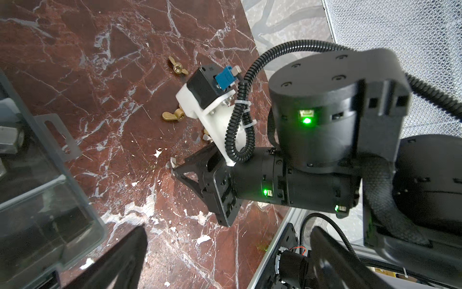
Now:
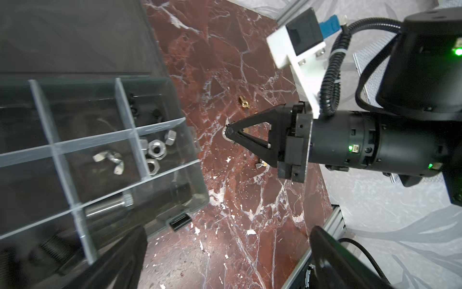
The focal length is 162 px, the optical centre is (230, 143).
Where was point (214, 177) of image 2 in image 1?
[134, 183]
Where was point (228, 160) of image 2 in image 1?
[157, 154]
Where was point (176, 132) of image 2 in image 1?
[24, 127]
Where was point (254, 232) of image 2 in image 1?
[208, 237]
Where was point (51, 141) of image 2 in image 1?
out of view
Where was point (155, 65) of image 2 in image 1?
out of view
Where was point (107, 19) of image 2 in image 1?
out of view
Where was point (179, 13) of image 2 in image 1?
out of view
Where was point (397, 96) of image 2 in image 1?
moved
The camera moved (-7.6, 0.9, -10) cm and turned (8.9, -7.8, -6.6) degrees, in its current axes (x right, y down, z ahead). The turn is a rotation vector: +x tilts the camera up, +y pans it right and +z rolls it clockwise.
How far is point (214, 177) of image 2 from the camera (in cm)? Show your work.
Same point in image 1: (134, 183)
Lens distortion: small
With the camera's turn undone = (134, 183) rotated by (-8.9, 7.8, 6.6) degrees = (153, 197)
Shift in x = 153 − 214 = -61 px
Pixels from centre = 153 − 230 = -77 px
Depth = (focal length × move right − pixels from centre × move ahead) ÷ shift = (162 × (-7.6) − (-77) × (-10)) ÷ (-61) = (-1231.2 − 770) ÷ (-61) = -2001.2 ÷ (-61) = 32.8 cm
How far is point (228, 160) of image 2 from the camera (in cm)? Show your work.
Same point in image 1: (157, 154)
Lens distortion: small
With the camera's turn undone = (157, 154) rotated by (-8.9, 7.8, 6.6) degrees = (179, 171)
Shift in x = 179 − 228 = -49 px
Pixels from centre = 179 − 230 = -51 px
Depth = (focal length × move right − pixels from centre × move ahead) ÷ shift = (162 × (-7.6) − (-51) × (-10)) ÷ (-49) = (-1231.2 − 510) ÷ (-49) = -1741.2 ÷ (-49) = 35.5 cm
